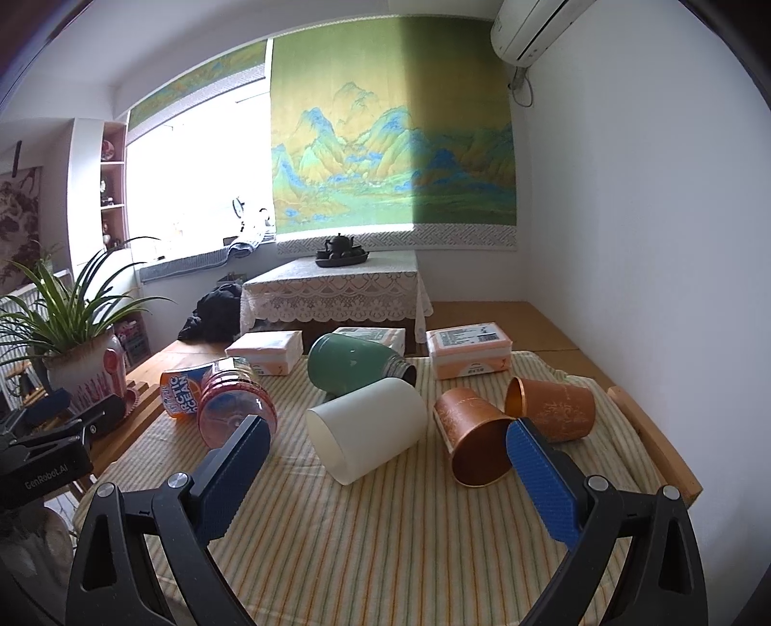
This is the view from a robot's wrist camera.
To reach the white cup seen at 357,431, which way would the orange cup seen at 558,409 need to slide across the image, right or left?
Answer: Left
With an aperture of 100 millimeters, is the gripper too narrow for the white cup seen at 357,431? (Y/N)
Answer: N
